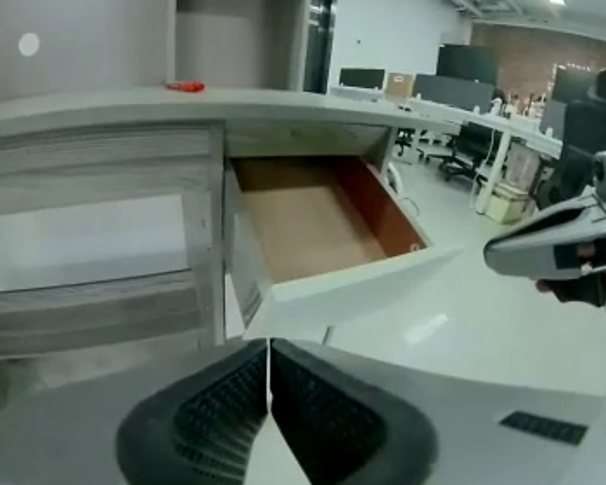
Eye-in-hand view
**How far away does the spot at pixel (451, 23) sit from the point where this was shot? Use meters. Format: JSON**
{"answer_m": 3.400}

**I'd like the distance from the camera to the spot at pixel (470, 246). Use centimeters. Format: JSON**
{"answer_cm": 156.3}

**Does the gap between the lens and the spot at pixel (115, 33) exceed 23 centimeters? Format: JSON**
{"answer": true}

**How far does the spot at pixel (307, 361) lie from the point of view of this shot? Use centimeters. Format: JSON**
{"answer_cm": 9.0}

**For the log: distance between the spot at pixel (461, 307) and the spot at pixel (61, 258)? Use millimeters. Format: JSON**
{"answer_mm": 1345}

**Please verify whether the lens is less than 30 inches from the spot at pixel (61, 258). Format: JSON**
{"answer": true}

